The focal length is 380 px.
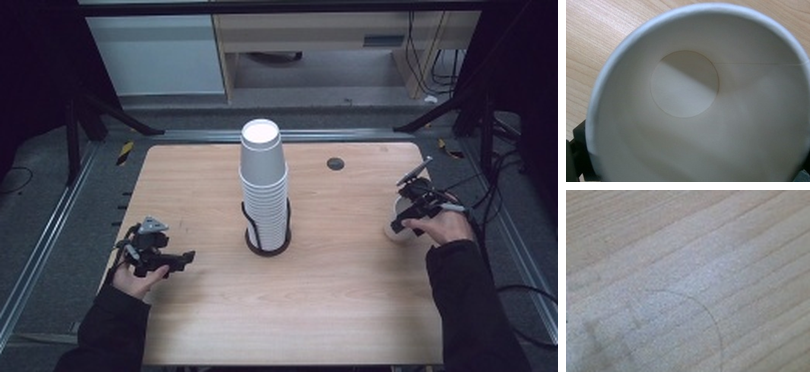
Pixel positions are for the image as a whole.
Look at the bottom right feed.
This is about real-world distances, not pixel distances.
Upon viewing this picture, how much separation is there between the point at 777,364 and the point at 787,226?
0.183 ft

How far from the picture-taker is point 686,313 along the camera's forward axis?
0.141 meters

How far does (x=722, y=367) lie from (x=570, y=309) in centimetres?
5.8

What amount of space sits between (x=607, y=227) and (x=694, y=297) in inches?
1.73

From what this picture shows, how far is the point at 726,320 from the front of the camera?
142 millimetres

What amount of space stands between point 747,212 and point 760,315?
0.043 m

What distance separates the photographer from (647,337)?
0.137m

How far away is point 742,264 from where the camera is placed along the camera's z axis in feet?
0.493

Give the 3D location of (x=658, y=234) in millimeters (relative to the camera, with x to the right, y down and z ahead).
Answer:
(-12, -19, 150)

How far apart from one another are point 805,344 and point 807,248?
0.038 metres

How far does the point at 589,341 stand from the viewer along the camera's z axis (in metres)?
0.134

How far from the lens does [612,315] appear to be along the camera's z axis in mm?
138

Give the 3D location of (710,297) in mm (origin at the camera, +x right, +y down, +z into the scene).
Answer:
(8, 6, 144)

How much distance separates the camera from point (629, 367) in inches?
5.22

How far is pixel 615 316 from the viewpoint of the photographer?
13.7 cm

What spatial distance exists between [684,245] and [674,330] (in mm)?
34

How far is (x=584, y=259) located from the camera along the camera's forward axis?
0.468 ft

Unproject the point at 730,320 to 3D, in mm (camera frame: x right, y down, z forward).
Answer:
(15, 14, 143)
